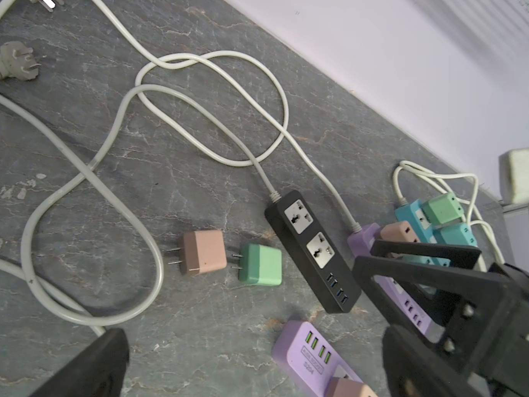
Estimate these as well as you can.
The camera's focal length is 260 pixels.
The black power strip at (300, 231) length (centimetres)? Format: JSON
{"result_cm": 15.8}
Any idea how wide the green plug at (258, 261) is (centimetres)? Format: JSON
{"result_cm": 5.0}
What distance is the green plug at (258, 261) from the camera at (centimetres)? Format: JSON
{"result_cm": 30.0}
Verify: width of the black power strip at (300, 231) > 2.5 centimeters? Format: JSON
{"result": true}
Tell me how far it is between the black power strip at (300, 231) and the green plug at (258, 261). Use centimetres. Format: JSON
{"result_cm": 7.1}
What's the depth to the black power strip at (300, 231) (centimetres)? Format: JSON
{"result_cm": 33.6}
